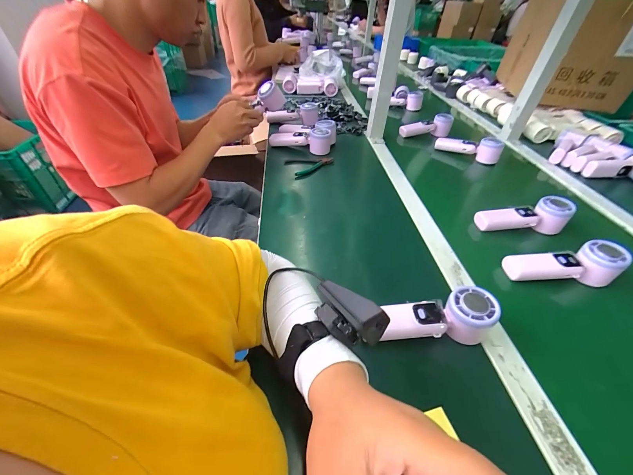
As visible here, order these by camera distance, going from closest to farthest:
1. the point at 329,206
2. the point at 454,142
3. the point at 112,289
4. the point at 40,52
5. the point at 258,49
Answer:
the point at 112,289
the point at 40,52
the point at 329,206
the point at 454,142
the point at 258,49

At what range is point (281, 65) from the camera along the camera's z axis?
151.1 centimetres

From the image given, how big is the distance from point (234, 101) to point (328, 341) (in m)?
0.621

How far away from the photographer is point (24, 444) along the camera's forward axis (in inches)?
4.60

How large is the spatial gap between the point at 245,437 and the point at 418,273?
48.5 cm

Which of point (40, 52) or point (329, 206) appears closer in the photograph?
point (40, 52)

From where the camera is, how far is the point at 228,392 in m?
0.204

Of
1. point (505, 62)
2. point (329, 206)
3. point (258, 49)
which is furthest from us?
point (258, 49)

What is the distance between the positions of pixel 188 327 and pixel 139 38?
0.643 meters

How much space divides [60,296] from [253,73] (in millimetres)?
1551

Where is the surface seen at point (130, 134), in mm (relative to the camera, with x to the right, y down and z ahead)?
(-344, -190, 507)

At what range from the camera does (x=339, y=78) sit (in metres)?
1.244

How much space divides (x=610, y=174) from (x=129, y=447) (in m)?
1.035

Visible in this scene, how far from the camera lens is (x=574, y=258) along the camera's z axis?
0.437 m

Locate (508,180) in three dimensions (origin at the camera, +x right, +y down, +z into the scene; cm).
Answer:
(89.8, -26.5, 128.1)

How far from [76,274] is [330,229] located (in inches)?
20.26

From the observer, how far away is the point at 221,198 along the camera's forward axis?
2.856ft

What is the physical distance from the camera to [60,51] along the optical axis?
40.9 cm

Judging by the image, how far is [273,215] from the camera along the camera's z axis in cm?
54.1

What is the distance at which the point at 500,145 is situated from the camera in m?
0.708

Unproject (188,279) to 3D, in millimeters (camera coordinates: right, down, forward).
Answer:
(-94, 31, 202)

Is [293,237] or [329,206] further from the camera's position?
[329,206]

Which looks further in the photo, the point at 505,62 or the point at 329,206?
the point at 505,62
